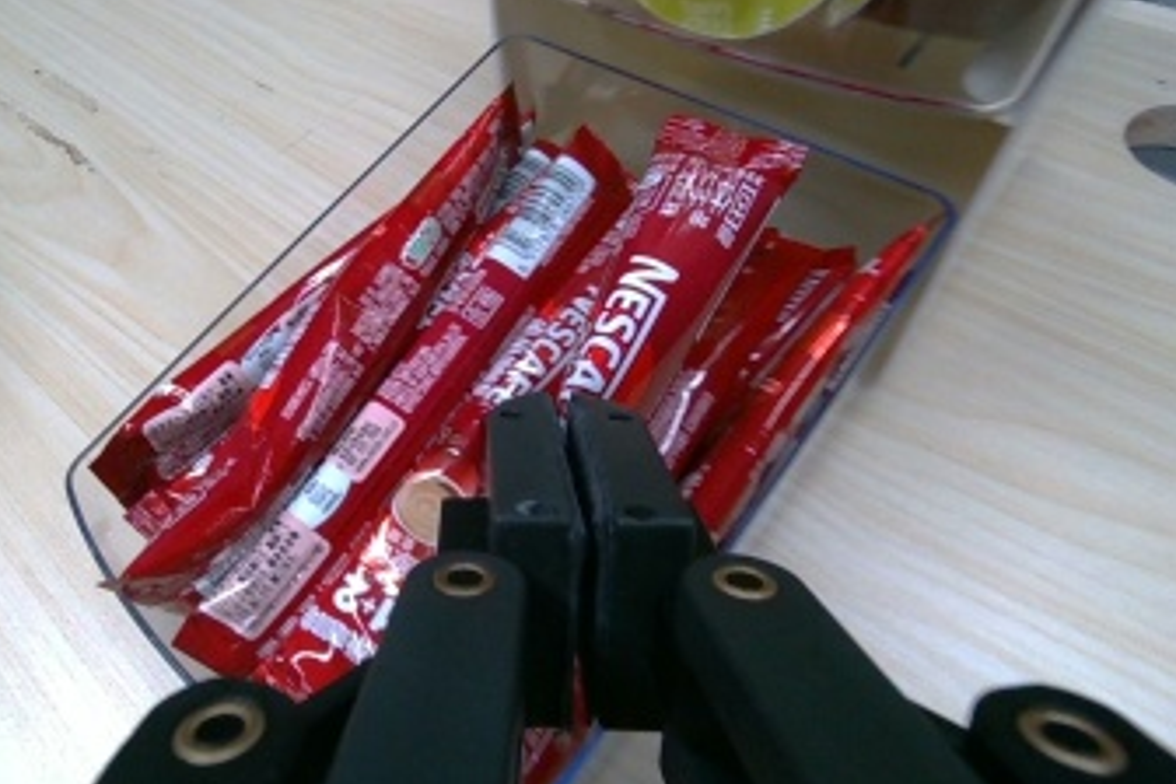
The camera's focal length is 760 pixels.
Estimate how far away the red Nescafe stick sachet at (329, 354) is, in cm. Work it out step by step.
True size ≈ 1.8 cm
Edge pixels: (306, 334), (370, 389)
Apparent size = √((370 − 306)² + (389 − 334)²) = 84 px
Depth = focal length × true size ÷ apparent size = 760 × 1.8 ÷ 84 = 16.3 cm
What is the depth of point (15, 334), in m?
0.275
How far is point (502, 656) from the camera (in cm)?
6.0
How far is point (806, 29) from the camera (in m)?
0.147
